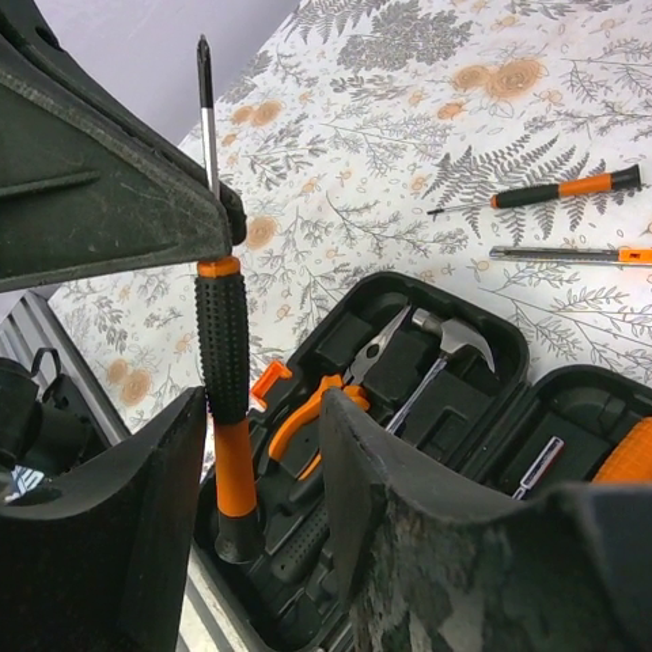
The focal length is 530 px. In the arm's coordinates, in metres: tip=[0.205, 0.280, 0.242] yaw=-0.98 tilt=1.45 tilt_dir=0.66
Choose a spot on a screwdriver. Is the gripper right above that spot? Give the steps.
Screwdriver: at (222, 356)
Spot straight below the gripper: (261, 398)
Error right in the picture ≈ 0.001 m
Error up in the picture ≈ 0.004 m
Picture right, in the arm's axes = (cos(yaw), sin(yaw)) = (cos(-0.98), sin(-0.98)) = (0.557, -0.830)
Picture up, in the arm's axes = (-sin(yaw), cos(yaw)) = (0.830, 0.557)
Move = error right * picture right + error up * picture up = 0.001 * (0.557, -0.830) + 0.004 * (0.830, 0.557) = (0.004, 0.001) m
Target = tip + move = (0.205, 0.280) + (0.004, 0.001) = (0.209, 0.281) m
Distance to move = sqrt(0.004^2 + 0.001^2) = 0.004 m
Lined up (within 0.02 m)? 0.004 < 0.02, so yes
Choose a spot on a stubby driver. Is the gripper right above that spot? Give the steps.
Stubby driver: at (640, 448)
Spot straight below the gripper: (261, 398)
Error right in the picture ≈ 0.096 m
Error up in the picture ≈ 0.027 m, ignoring height (the point only appears below the landing spot because of the viewpoint)
Picture right, in the arm's axes = (cos(yaw), sin(yaw)) = (cos(-0.98), sin(-0.98)) = (0.557, -0.830)
Picture up, in the arm's axes = (-sin(yaw), cos(yaw)) = (0.830, 0.557)
Move = error right * picture right + error up * picture up = 0.096 * (0.557, -0.830) + 0.027 * (0.830, 0.557) = (0.076, -0.065) m
Target = tip + move = (0.205, 0.280) + (0.076, -0.065) = (0.281, 0.215) m
Distance to move = sqrt(0.076^2 + (-0.065)^2) = 0.100 m
Lined up (within 0.02 m)? 0.100 >= 0.02, so no
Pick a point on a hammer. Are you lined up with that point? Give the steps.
Hammer: at (454, 337)
Spot straight below the gripper: (261, 398)
Error right in the picture ≈ 0.019 m
Error up in the picture ≈ 0.121 m
Picture right, in the arm's axes = (cos(yaw), sin(yaw)) = (cos(-0.98), sin(-0.98)) = (0.557, -0.830)
Picture up, in the arm's axes = (-sin(yaw), cos(yaw)) = (0.830, 0.557)
Move = error right * picture right + error up * picture up = 0.019 * (0.557, -0.830) + 0.121 * (0.830, 0.557) = (0.111, 0.052) m
Target = tip + move = (0.205, 0.280) + (0.111, 0.052) = (0.316, 0.332) m
Distance to move = sqrt(0.111^2 + 0.052^2) = 0.123 m
Lined up (within 0.02 m)? 0.123 >= 0.02, so no
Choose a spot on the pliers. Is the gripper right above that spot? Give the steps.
Pliers: at (296, 419)
Spot straight below the gripper: (261, 398)
Error right in the picture ≈ -0.103 m, ignoring height (the point only appears right of the landing spot because of the viewpoint)
Error up in the picture ≈ 0.089 m, ignoring height (the point only appears below the landing spot because of the viewpoint)
Picture right, in the arm's axes = (cos(yaw), sin(yaw)) = (cos(-0.98), sin(-0.98)) = (0.557, -0.830)
Picture up, in the arm's axes = (-sin(yaw), cos(yaw)) = (0.830, 0.557)
Move = error right * picture right + error up * picture up = -0.103 * (0.557, -0.830) + 0.089 * (0.830, 0.557) = (0.016, 0.135) m
Target = tip + move = (0.205, 0.280) + (0.016, 0.135) = (0.221, 0.415) m
Distance to move = sqrt(0.016^2 + 0.135^2) = 0.136 m
Lined up (within 0.02 m)? 0.136 >= 0.02, so no
